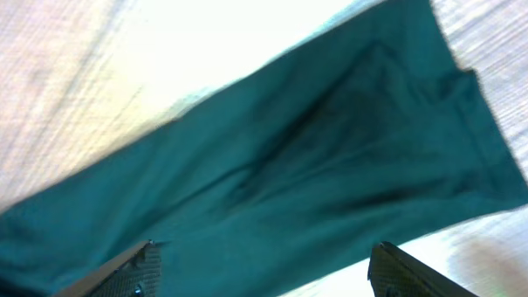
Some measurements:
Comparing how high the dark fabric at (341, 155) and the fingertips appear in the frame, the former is higher.
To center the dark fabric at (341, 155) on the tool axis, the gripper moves 6.4 centimeters right and 3.0 centimeters down.
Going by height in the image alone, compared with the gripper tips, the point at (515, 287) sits lower.
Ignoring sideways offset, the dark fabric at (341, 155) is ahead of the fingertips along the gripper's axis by 14.6 centimeters.
